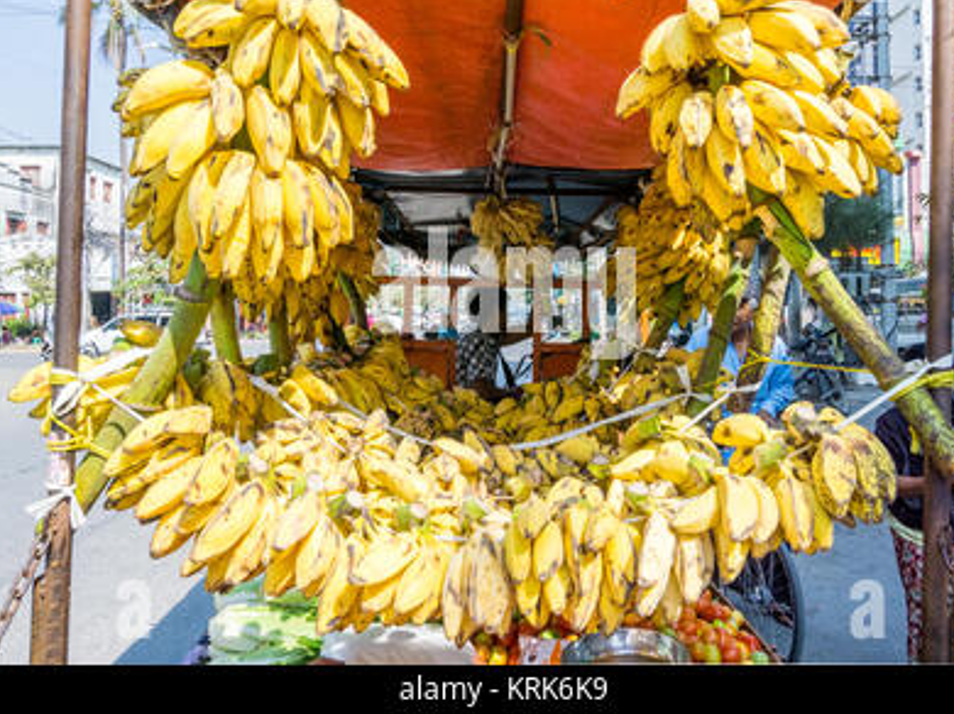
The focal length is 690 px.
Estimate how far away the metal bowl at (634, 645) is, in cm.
166.5
